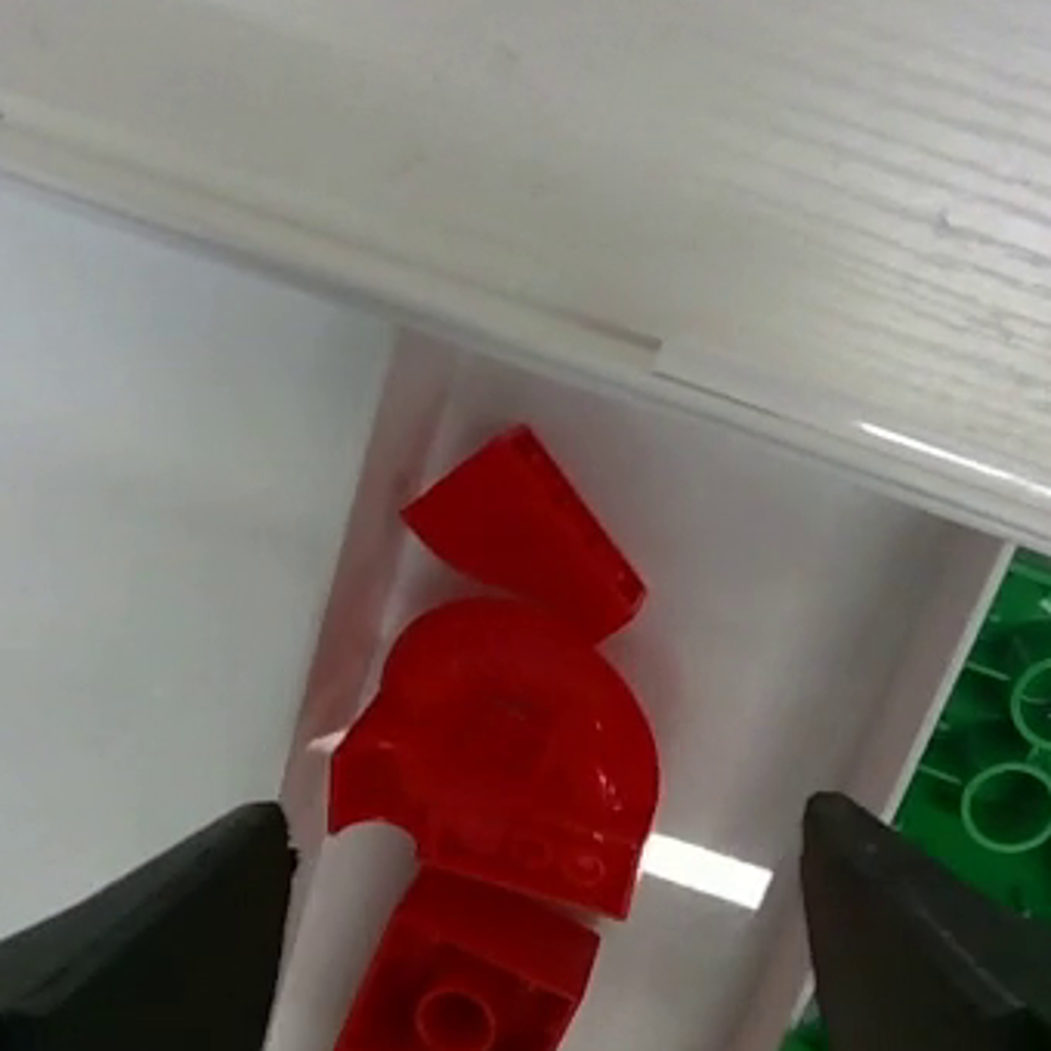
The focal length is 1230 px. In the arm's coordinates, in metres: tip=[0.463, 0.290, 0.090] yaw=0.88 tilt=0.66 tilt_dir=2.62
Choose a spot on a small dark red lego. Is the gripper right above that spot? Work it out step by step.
Small dark red lego: pixel (474, 984)
Going straight down, the gripper lands at: (578, 752)
Gap right in the image ≈ -0.016 m
Gap up in the image ≈ -0.038 m
Image right, in the arm's axes = (cos(yaw), sin(yaw)) = (cos(0.88), sin(0.88)) = (0.637, 0.771)
Image up, in the arm's axes = (-sin(yaw), cos(yaw)) = (-0.771, 0.637)
Move = gap right × image right + gap up × image up = -0.016 × (0.637, 0.771) + (-0.038) × (-0.771, 0.637) = (0.019, -0.037) m
Target = tip + move = (0.463, 0.290) + (0.019, -0.037) = (0.482, 0.253) m
Distance to move = √(0.019² + (-0.037)²) = 0.042 m
Lined up (within 0.02 m)? 0.042 ≥ 0.02, so no
